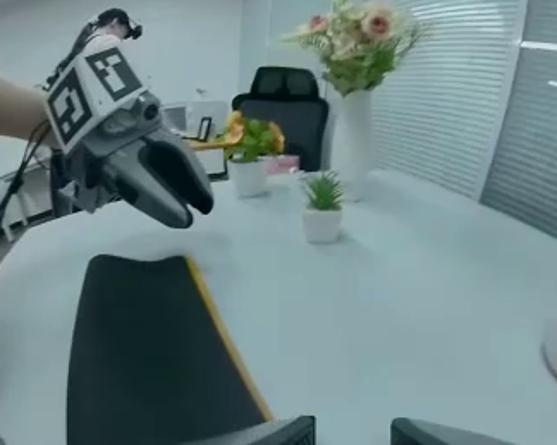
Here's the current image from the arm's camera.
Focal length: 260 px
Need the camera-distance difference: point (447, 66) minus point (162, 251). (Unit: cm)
41.8 cm more distance.

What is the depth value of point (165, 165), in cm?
It's about 31.4 cm away.

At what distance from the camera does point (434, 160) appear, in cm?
It's 86.6 cm away.

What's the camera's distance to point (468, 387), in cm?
Looks like 12.0 cm.

